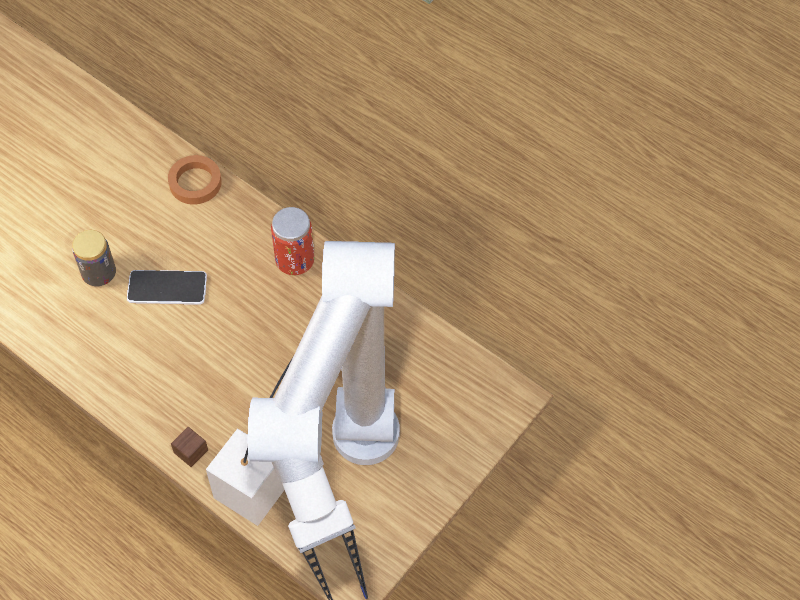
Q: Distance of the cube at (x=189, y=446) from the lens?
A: 2.69 m
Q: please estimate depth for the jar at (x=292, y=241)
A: 2.82 m
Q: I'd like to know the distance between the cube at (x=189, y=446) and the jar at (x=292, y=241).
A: 0.45 m
